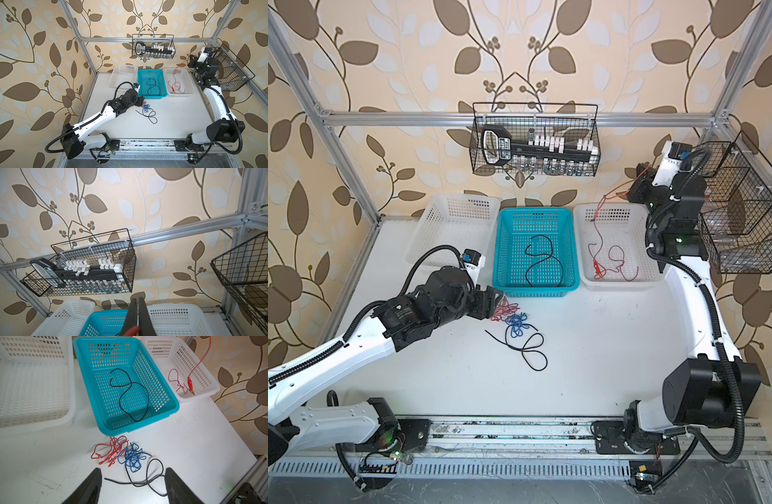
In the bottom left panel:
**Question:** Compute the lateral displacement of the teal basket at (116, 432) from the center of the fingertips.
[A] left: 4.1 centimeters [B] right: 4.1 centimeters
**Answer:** A

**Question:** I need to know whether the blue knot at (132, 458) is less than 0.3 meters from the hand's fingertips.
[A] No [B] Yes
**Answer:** B

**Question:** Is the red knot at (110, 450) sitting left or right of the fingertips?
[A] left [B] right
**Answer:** A

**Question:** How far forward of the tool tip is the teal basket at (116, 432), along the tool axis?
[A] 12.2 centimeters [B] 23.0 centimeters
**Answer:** A

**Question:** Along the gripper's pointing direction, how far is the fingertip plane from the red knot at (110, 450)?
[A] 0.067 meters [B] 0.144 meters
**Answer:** B

